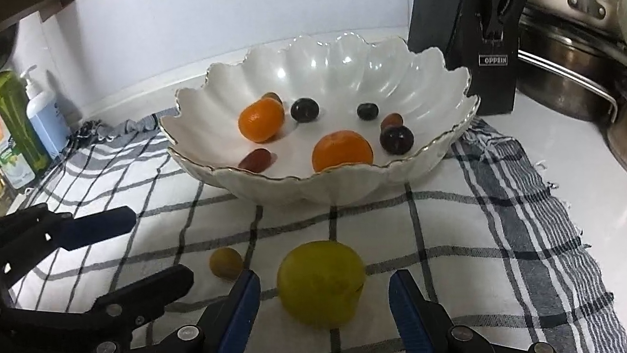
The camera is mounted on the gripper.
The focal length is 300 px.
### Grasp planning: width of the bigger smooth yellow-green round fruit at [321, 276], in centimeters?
4.3 cm

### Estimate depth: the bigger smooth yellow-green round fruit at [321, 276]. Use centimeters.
13.8 cm

